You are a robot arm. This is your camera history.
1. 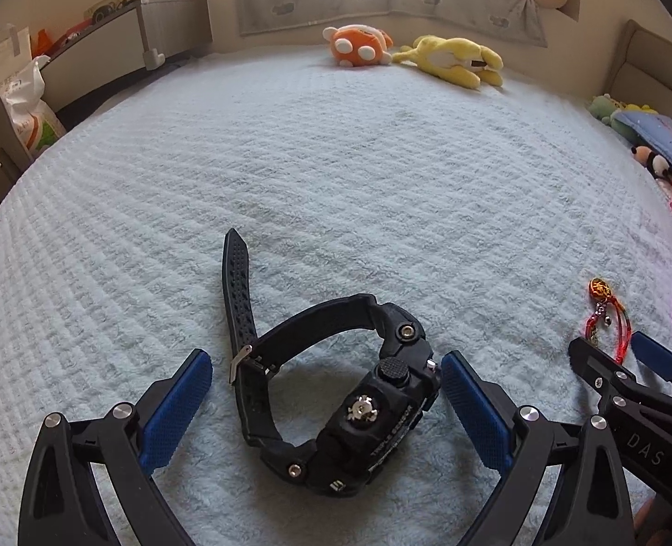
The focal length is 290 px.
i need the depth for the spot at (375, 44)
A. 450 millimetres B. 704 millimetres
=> A. 450 millimetres
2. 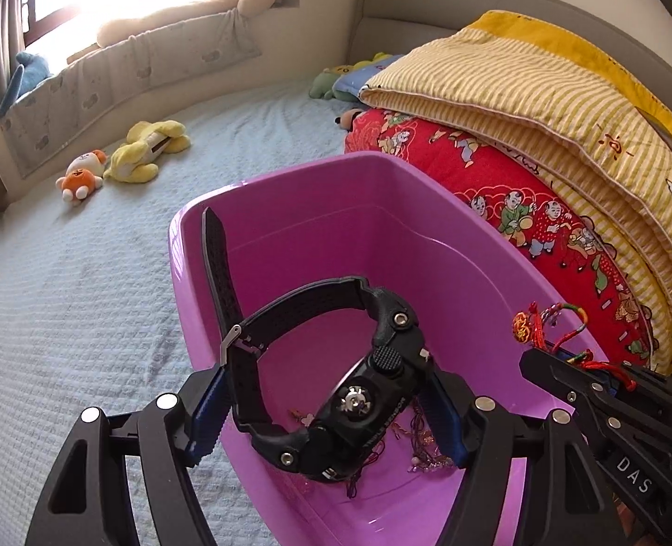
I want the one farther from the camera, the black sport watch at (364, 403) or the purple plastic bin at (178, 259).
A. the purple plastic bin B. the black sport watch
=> A. the purple plastic bin
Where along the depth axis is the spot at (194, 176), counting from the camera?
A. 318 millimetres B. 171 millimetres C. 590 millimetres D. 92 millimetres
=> C. 590 millimetres
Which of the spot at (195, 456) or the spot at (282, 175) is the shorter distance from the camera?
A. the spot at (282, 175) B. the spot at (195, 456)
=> B. the spot at (195, 456)
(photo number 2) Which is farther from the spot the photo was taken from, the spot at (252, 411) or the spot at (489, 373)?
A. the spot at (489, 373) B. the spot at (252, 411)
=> A. the spot at (489, 373)
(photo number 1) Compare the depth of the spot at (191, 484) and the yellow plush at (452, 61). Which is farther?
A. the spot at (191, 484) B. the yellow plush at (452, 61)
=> B. the yellow plush at (452, 61)
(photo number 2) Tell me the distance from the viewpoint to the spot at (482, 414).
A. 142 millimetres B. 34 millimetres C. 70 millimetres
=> C. 70 millimetres
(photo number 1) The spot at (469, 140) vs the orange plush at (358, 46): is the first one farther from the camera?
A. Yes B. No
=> B. No
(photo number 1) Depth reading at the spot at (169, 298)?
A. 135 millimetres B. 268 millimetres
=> A. 135 millimetres
